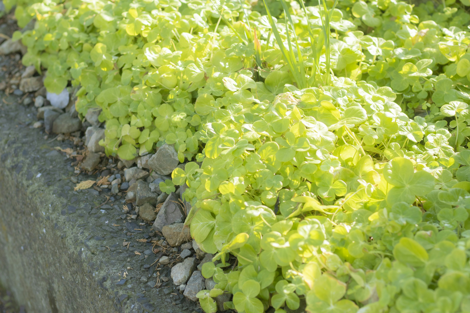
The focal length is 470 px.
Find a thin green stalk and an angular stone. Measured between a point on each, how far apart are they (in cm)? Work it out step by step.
Thin green stalk: pixel (457, 134), depth ~ 51.0 cm
Angular stone: pixel (169, 213), depth ~ 54.1 cm
Difference across the image ~ 33.1 cm
Depth difference = 54.1 - 51.0 = 3.1 cm
Total distance = sqrt(difference across the image**2 + depth difference**2) = sqrt(33.1**2 + 3.1**2) = 33.2 cm
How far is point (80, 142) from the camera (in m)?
0.681
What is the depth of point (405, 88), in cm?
56.7
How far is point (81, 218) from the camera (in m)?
0.565
